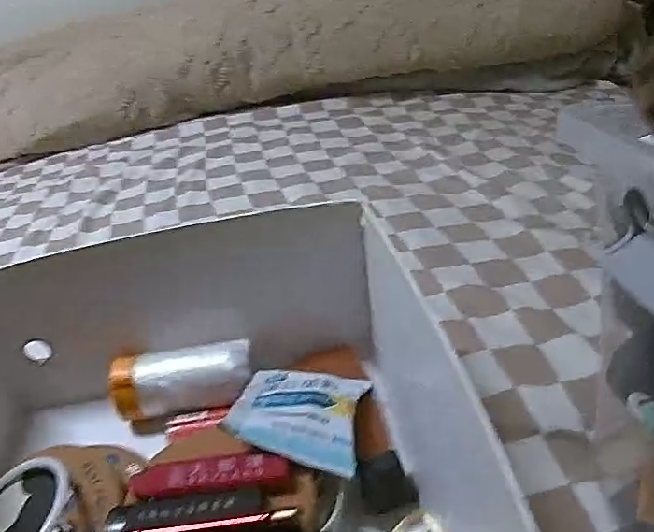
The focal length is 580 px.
1. Does pixel (647, 448) fall at a range of less than 60 centimeters from the camera? Write 1 for yes and 0 for no.
1
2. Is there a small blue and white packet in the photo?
Yes, there is.
3. Find the distance between pixel (333, 42) and the camera.
About 90.9 centimeters
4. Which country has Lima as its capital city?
Peru
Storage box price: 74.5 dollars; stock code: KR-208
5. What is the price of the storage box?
The storage box costs 74.5 dollars.
6. The beige duvet seen at (198, 52) or pixel (246, 237), farther from camera?
The beige duvet seen at (198, 52)
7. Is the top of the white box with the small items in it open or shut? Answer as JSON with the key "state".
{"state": "open"}
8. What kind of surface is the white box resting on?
A checked cloth
